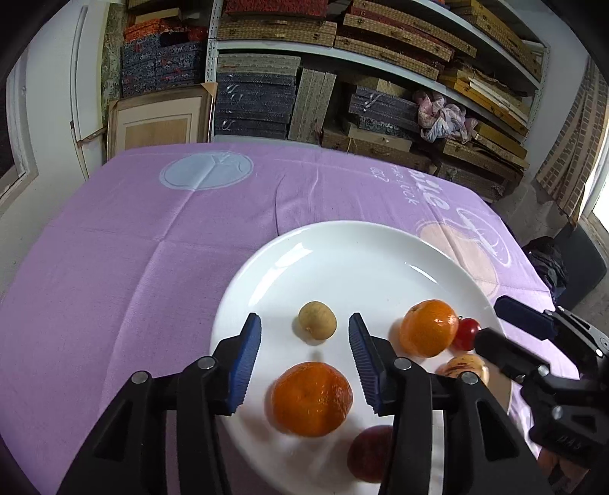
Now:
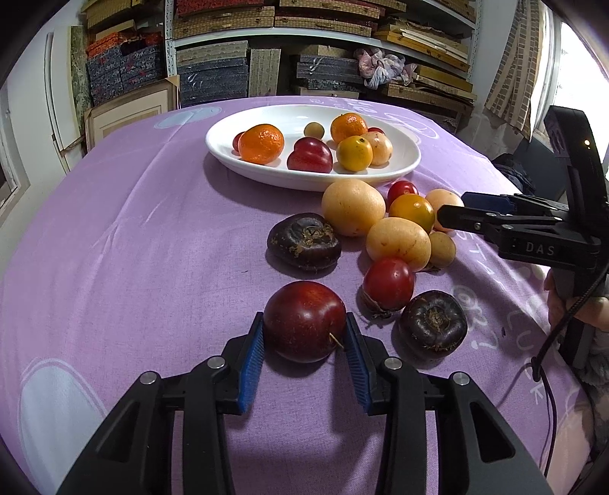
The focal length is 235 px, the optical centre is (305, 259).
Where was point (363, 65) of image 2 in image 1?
[423, 112]
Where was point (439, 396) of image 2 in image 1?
on the gripper
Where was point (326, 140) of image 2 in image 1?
[401, 322]
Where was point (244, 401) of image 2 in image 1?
on the gripper
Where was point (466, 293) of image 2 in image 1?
out of view
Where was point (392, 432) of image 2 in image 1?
on the gripper
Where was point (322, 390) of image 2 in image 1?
out of view
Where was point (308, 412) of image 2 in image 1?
out of view
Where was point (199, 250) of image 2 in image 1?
out of view
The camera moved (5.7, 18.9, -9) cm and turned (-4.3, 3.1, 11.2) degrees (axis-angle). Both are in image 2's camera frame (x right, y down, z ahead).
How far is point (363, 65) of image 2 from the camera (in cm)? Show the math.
Same point in image 1: (423, 112)
Lens distortion: too large to triangulate
Depth by eye ~ 95.0 cm
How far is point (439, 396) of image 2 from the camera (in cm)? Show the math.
Same point in image 1: it moves with the camera, so can't triangulate
Depth by eye ~ 6.1 cm
